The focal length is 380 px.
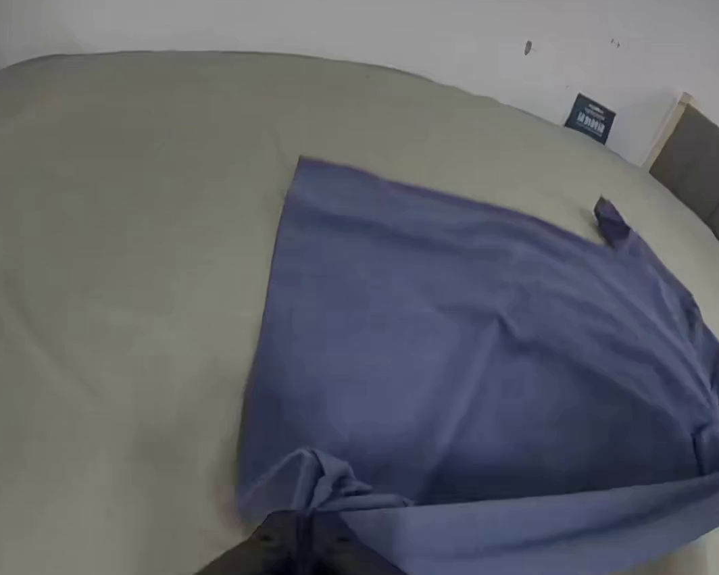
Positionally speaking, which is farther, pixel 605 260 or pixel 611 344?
pixel 605 260

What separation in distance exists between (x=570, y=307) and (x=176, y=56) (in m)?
0.92

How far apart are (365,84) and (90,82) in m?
0.55

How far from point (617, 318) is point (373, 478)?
12.97 inches

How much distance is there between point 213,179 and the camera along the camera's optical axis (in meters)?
0.36

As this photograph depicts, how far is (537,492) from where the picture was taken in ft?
0.72

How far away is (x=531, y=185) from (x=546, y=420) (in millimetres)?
419

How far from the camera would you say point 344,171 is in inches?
16.13

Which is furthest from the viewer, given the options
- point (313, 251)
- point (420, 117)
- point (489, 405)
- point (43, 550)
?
point (420, 117)

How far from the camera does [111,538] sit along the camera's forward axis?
0.14 m

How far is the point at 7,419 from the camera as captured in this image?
0.531 ft

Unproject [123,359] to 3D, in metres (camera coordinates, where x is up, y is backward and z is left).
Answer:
(-0.043, -0.213, 0.152)

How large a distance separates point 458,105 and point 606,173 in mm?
384

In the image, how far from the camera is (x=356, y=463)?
0.676 ft

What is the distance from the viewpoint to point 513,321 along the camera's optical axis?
0.31 metres

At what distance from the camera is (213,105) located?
20.05 inches

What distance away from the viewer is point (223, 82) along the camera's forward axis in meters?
0.60

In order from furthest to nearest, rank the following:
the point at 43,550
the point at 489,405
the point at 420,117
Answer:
the point at 420,117 → the point at 489,405 → the point at 43,550

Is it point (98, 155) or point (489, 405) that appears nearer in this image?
point (489, 405)

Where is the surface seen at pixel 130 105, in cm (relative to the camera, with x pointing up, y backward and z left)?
(29.4, -47.8, 33.1)

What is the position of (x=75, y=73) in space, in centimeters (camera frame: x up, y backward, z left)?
(50.4, -60.2, 57.8)

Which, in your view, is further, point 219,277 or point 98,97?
point 98,97

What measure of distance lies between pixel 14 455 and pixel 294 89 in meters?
0.66
